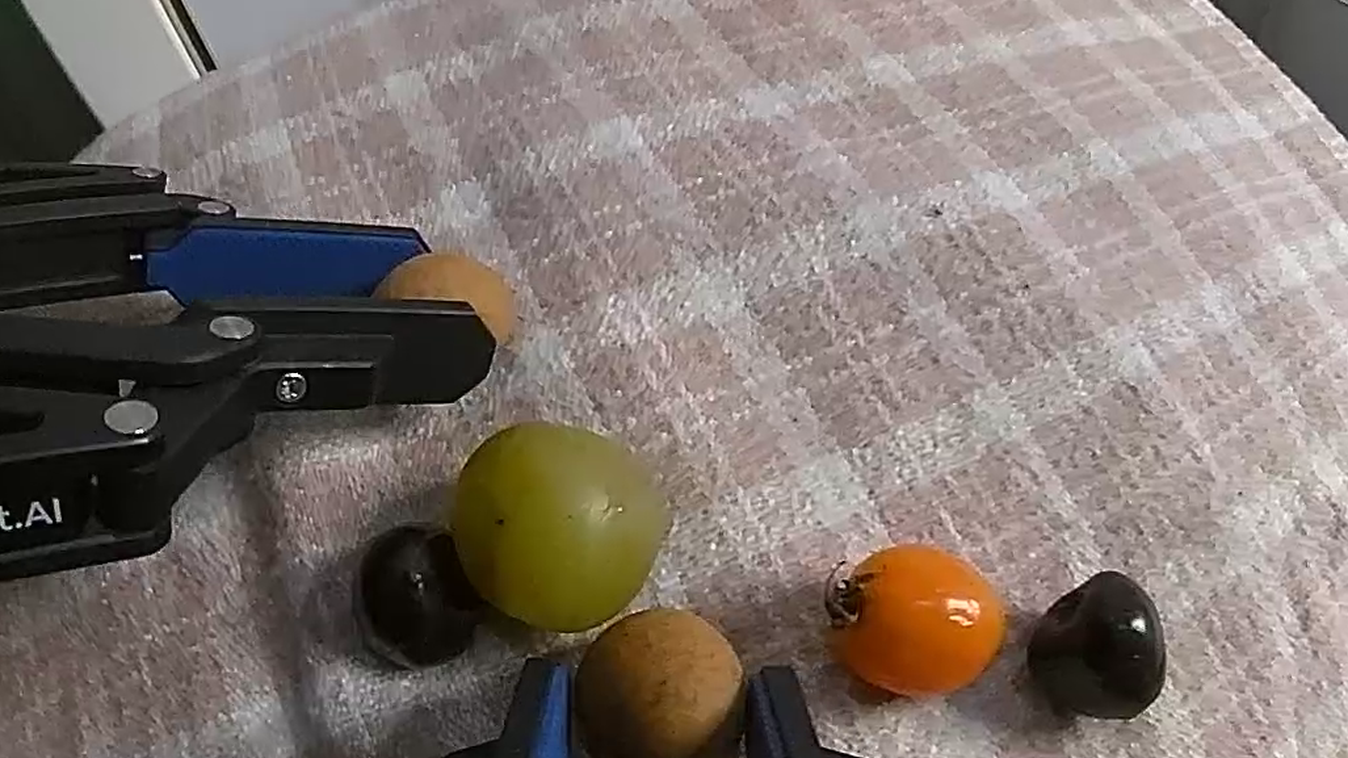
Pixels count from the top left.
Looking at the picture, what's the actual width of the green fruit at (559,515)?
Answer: 3.3cm
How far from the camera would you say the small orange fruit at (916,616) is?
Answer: 11.7cm
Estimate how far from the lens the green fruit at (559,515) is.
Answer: 11.6cm
